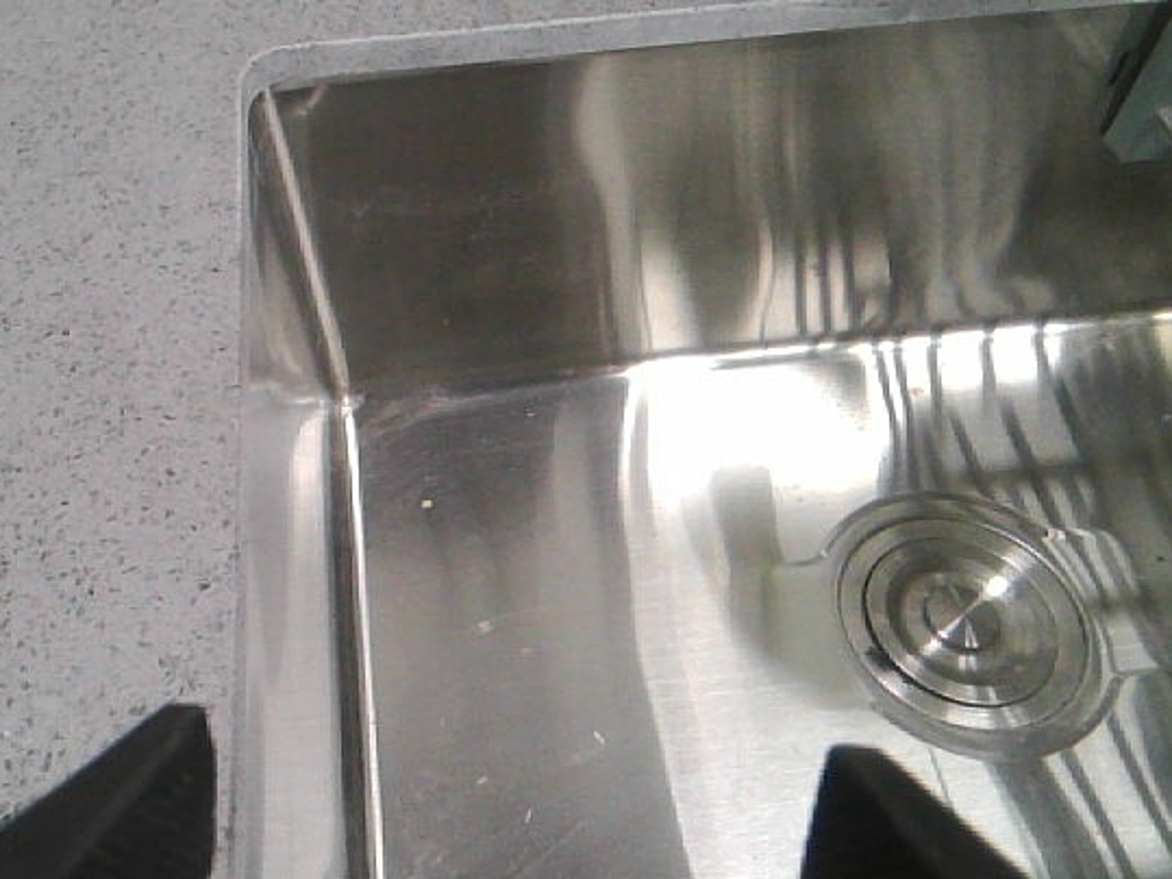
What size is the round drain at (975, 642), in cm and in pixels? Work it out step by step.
True size ~ 13.1 cm
Edges: (905, 496), (1028, 751)
Size in pixels = sqrt((1028 - 905)**2 + (751 - 496)**2) = 283 px
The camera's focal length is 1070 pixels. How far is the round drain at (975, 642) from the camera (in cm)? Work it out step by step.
Depth = focal length * true size / size in pixels = 1070 * 13.1 / 283 = 49.5 cm
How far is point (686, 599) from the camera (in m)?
0.512
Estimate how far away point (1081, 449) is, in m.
0.557
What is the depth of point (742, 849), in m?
0.452
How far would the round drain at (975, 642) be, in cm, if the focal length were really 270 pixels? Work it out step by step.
Depth = focal length * true size / size in pixels = 270 * 13.1 / 283 = 12.5 cm
